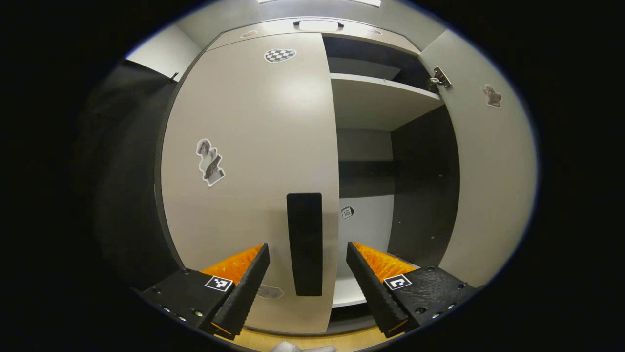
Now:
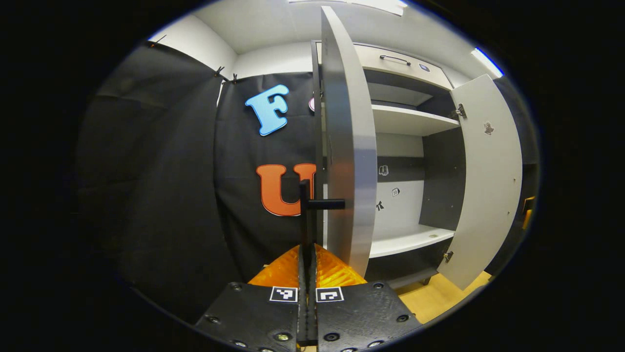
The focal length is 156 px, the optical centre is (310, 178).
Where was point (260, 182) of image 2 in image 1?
hidden
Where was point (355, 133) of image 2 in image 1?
moved
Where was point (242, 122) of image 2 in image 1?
hidden
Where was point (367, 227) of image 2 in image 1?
moved
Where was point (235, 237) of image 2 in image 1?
hidden
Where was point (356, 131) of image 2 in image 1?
moved
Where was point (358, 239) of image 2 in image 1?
moved
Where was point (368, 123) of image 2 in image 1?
moved
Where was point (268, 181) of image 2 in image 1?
hidden
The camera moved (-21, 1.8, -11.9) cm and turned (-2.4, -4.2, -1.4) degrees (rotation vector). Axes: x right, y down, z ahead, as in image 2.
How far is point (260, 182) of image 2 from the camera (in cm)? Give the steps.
In image 1: hidden, so can't triangulate
Depth ≈ 75.8 cm
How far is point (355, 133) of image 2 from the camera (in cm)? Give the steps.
In image 1: it moved, so can't triangulate
Depth ≈ 9.8 cm
